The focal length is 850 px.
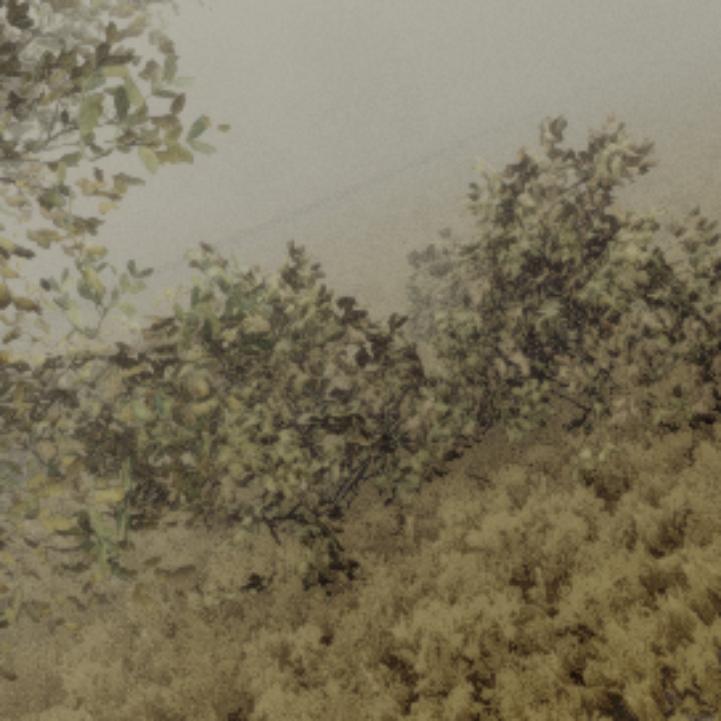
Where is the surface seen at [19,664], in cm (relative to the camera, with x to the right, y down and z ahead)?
(-324, 287, 958)

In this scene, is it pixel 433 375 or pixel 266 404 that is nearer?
pixel 266 404

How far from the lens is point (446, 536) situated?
359 inches

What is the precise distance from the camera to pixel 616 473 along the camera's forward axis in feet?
29.2

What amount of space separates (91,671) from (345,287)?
1553 centimetres

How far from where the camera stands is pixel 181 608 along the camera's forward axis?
10726 mm

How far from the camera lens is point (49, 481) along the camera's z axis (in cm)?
771

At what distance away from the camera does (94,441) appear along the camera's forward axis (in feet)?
29.1

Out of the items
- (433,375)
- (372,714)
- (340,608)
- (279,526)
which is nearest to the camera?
(372,714)

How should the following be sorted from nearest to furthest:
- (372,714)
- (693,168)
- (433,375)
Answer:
(372,714)
(433,375)
(693,168)

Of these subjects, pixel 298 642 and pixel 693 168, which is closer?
pixel 298 642

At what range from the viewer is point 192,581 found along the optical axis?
10.3 m

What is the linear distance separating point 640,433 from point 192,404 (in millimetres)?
4859

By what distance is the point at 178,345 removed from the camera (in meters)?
7.95

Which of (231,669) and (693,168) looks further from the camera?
(693,168)

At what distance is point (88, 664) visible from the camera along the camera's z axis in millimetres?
9556

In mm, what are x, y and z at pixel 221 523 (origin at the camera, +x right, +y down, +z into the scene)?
(-1582, 1868, 11122)

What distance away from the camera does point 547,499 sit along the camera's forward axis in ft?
31.0

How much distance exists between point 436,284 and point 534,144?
2889 cm

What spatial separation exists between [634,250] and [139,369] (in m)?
5.00
